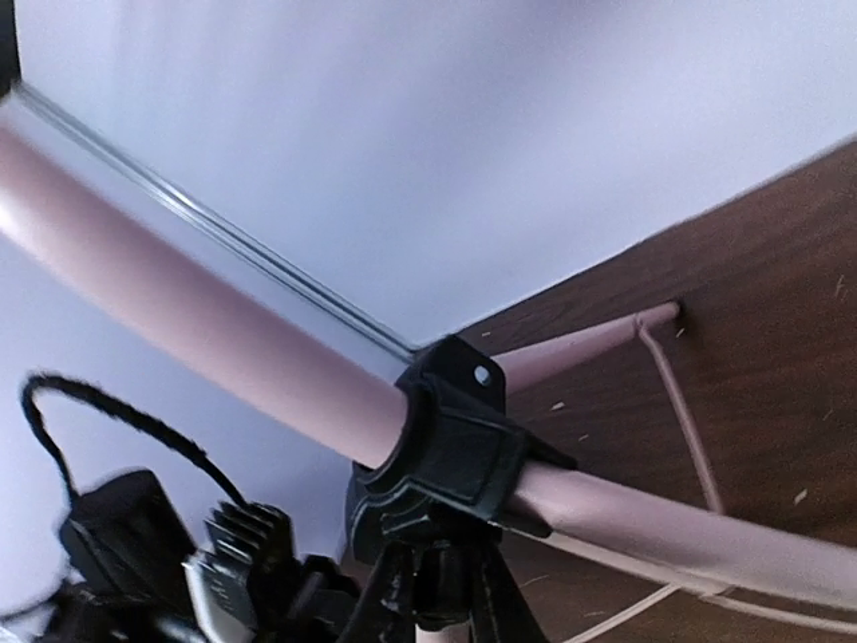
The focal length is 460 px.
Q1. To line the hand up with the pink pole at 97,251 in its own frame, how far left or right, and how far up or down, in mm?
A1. The gripper should go 71 mm left and 70 mm up.

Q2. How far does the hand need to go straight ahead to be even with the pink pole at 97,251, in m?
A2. About 0.011 m, forward only.

